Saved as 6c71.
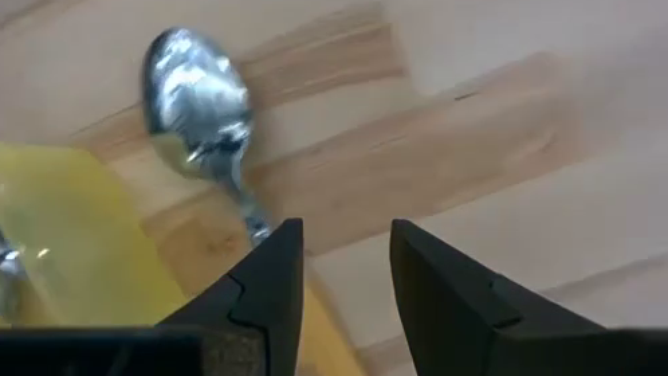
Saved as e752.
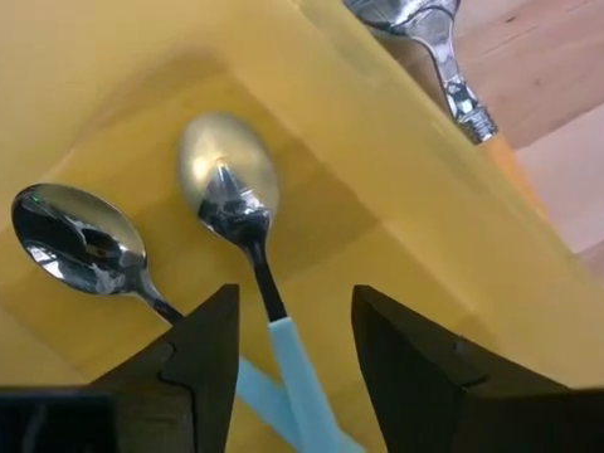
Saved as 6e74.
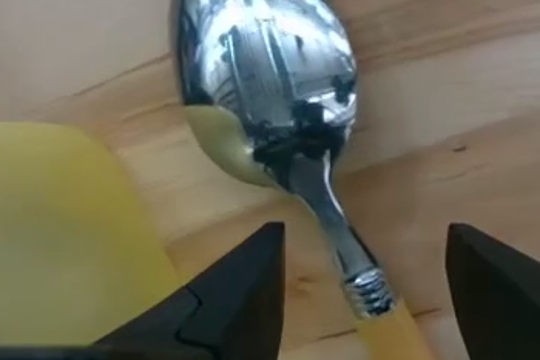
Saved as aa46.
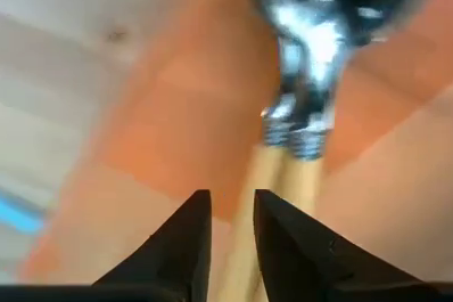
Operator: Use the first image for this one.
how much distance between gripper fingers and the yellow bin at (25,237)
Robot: 9.4 cm
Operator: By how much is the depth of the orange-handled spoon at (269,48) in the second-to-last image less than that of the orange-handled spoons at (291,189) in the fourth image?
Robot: 2.4 cm
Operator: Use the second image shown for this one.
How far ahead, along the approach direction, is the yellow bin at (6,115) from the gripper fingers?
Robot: 3.7 cm
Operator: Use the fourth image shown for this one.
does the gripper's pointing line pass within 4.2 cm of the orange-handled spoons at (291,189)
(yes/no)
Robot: yes
